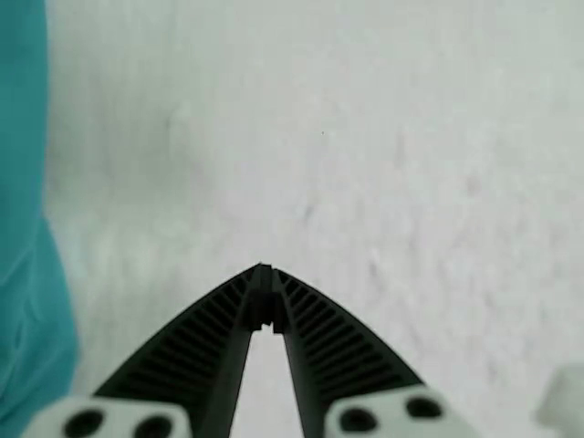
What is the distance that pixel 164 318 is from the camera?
17.9cm

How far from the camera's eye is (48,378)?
0.539 ft

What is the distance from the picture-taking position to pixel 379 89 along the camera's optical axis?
167 mm

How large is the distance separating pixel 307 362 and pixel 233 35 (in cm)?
13.0

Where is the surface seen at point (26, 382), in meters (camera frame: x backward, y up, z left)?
(-0.156, -0.062, 0.100)

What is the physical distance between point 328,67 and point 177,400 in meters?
0.134

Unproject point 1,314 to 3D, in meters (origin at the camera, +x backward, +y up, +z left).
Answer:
(-0.139, -0.032, 0.098)

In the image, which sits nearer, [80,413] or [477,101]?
[80,413]

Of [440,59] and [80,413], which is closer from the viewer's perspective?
[80,413]

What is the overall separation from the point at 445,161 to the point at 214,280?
0.359 ft

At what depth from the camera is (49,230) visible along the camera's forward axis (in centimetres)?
17.1

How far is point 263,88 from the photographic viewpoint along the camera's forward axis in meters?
0.167

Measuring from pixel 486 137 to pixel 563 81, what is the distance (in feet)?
0.124

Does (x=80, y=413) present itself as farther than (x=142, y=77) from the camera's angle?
No

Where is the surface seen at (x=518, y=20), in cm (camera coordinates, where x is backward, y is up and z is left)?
(-16.5, 7.9, -9.1)

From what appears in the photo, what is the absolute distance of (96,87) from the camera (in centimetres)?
16.6

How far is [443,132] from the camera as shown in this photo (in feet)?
0.558

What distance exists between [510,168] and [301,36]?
102 mm

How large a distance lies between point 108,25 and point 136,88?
0.026 meters

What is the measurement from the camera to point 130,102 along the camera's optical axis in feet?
0.547

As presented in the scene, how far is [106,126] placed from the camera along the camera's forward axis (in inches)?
6.60
